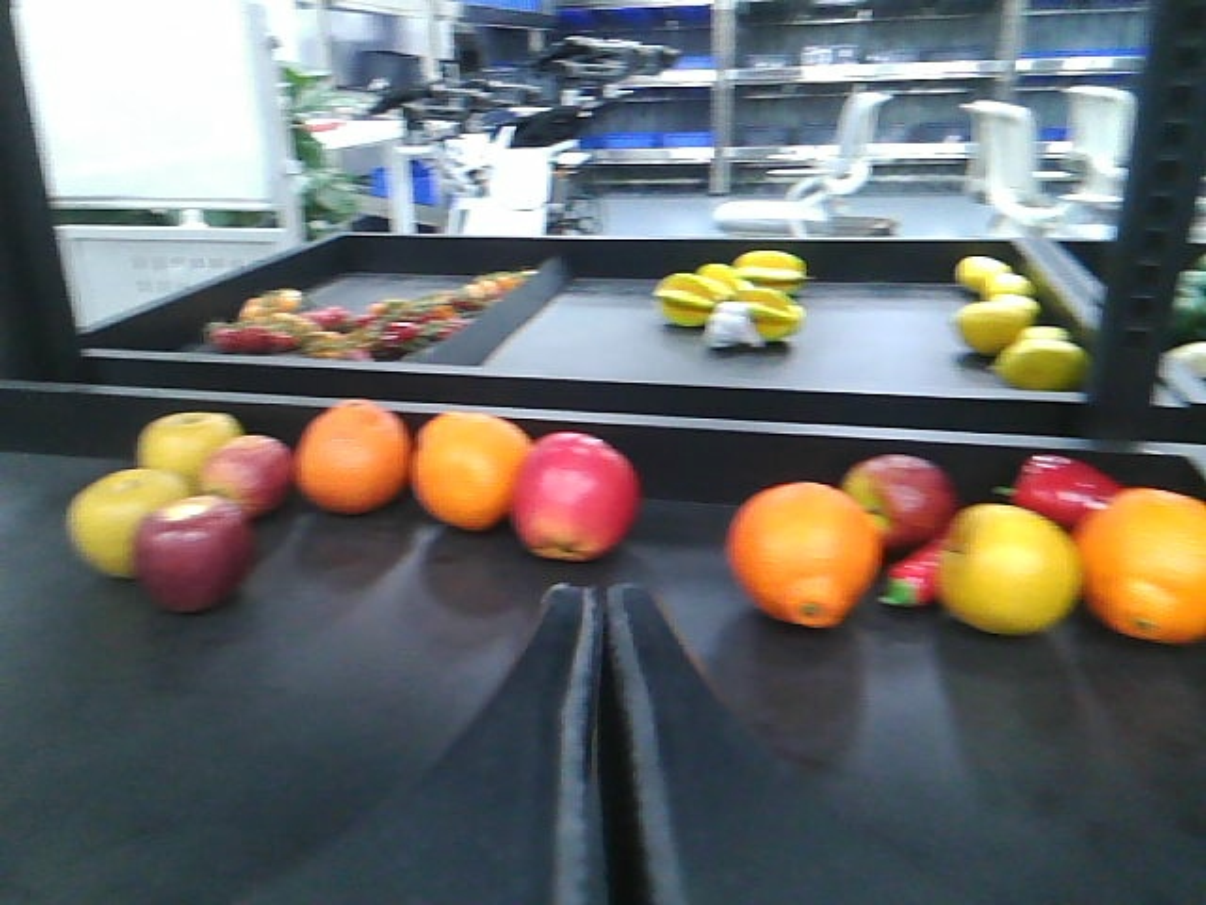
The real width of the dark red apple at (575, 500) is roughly 0.091 meters.
